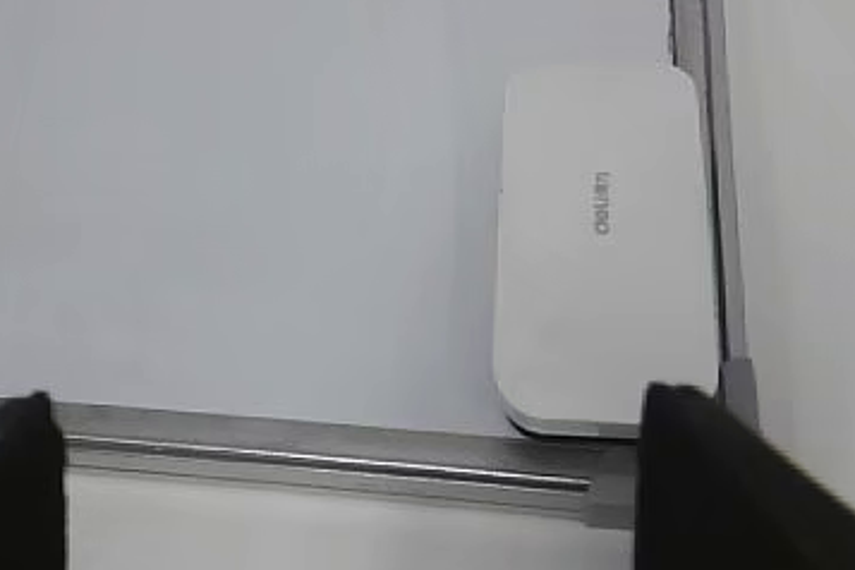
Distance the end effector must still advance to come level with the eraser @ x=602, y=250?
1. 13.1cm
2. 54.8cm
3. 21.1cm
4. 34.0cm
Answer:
3
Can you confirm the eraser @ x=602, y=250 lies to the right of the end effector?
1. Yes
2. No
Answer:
1
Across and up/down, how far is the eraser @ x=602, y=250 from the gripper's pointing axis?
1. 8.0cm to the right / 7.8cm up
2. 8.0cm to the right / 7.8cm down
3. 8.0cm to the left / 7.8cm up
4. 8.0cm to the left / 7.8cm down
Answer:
2
